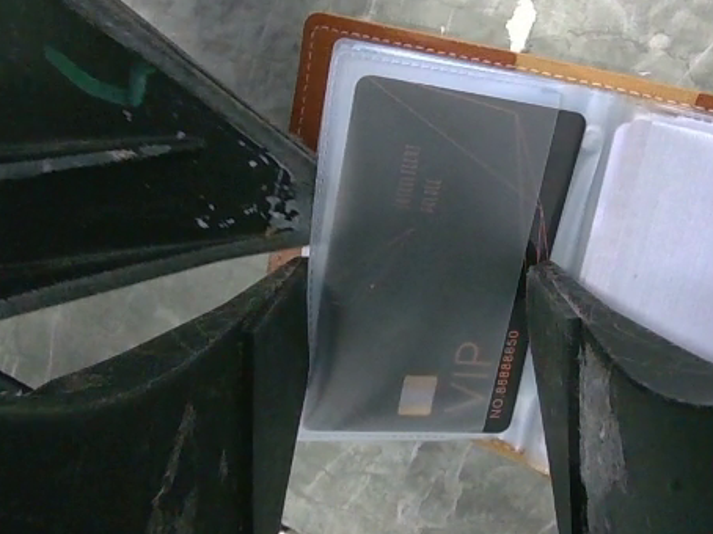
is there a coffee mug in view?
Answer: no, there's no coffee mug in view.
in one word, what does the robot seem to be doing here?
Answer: grasping
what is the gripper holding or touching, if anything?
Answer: its fingers are at the clear plastic sleeve with a dark vip card inside.
